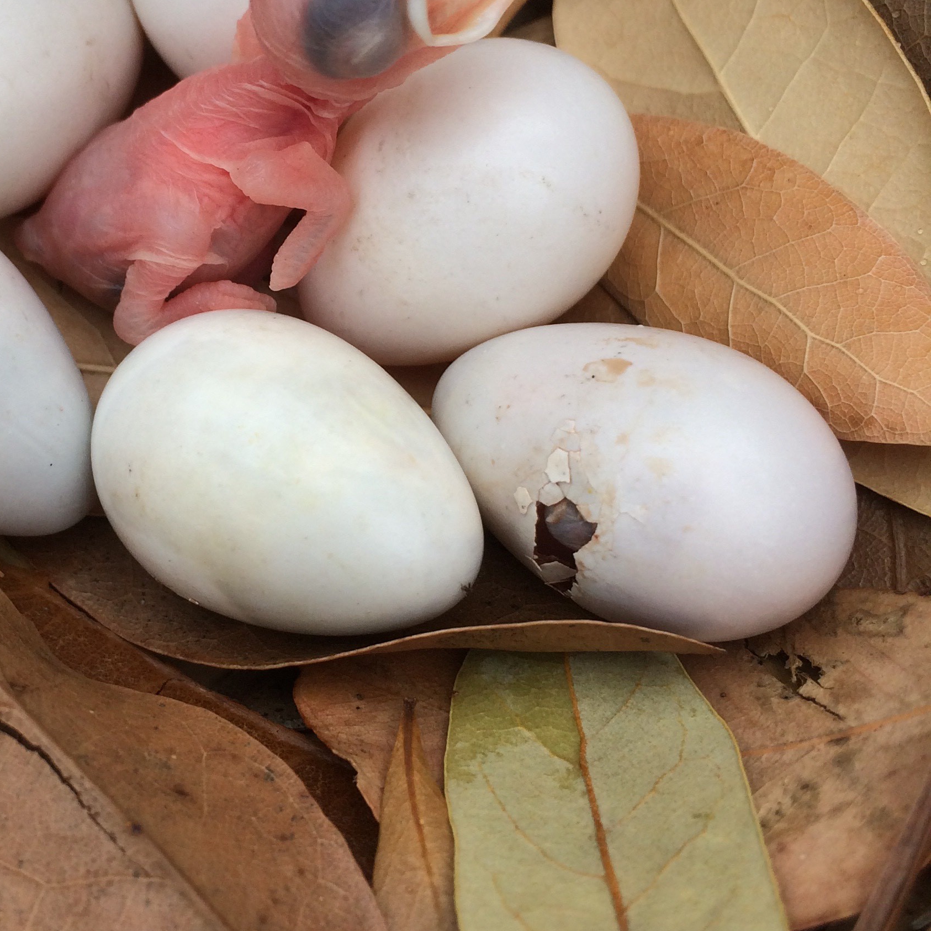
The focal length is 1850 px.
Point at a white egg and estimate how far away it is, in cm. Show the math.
Pixel: (654, 475)
Opposite edges: (441, 381), (845, 561)
Span in pixels = √((845 - 441)² + (561 - 381)²) = 442 px
True span ≈ 2.2 cm
Depth = focal length · true span / span in pixels = 1850 · 2.2 / 442 = 9.2 cm
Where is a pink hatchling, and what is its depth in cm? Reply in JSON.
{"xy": [277, 106], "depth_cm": 10.3}
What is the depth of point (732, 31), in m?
0.106
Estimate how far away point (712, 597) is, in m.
0.090
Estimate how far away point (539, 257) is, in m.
0.098
